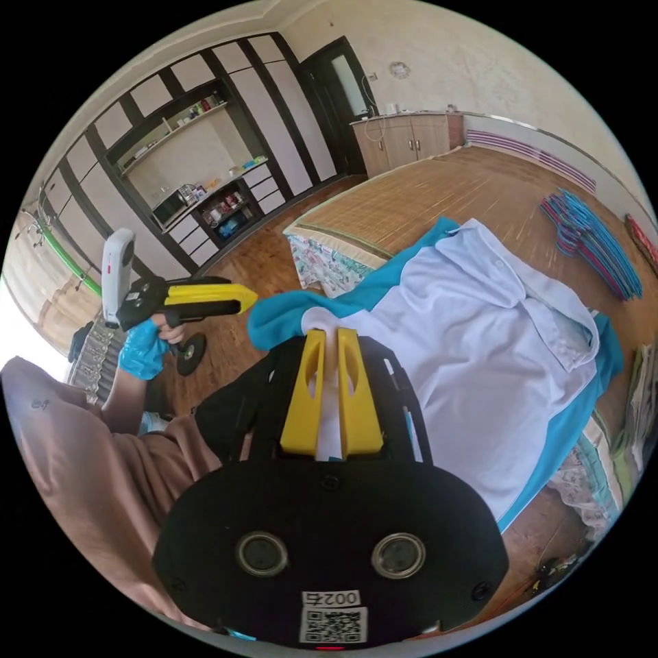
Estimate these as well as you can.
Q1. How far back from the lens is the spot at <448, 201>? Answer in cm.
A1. Approx. 50.8 centimeters

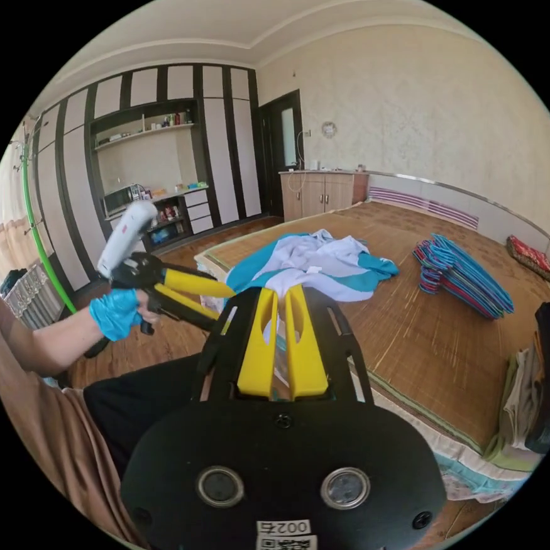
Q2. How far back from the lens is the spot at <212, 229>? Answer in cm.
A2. Approx. 304.4 centimeters

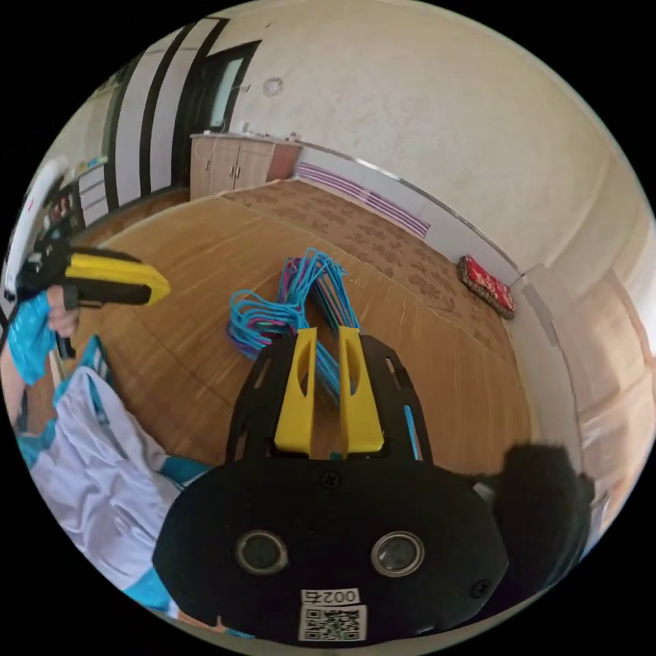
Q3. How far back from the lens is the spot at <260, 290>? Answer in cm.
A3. Approx. 52.7 centimeters

